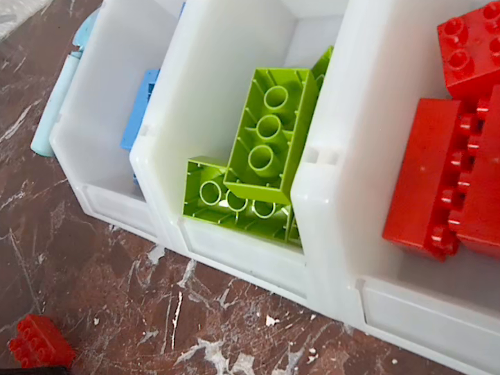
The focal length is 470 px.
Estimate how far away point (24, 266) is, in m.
0.472
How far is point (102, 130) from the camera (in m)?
0.365
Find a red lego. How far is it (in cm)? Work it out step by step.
Position in the image: (482, 48)
Edges: (470, 12), (492, 87)
Size in pixels = sqrt((492 - 470)^2 + (87 - 12)^2) = 78 px
Actual size ≈ 3.4 cm
Distance = focal length * actual size / size in pixels = 470 * 3.4 / 78 = 20.5 cm
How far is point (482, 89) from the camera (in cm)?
20.1
